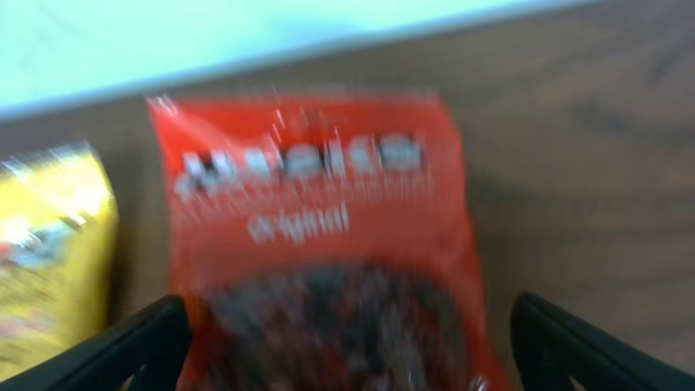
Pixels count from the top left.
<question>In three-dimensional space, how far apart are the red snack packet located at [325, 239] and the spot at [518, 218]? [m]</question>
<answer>0.084</answer>
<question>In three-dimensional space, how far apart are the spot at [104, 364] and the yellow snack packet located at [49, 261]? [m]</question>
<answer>0.075</answer>
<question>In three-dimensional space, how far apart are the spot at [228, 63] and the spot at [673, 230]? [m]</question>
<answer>0.216</answer>
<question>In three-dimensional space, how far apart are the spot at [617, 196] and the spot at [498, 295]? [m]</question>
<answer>0.070</answer>
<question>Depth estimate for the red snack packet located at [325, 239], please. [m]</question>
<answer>0.109</answer>
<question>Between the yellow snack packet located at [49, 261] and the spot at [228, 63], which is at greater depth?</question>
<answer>spot at [228, 63]</answer>
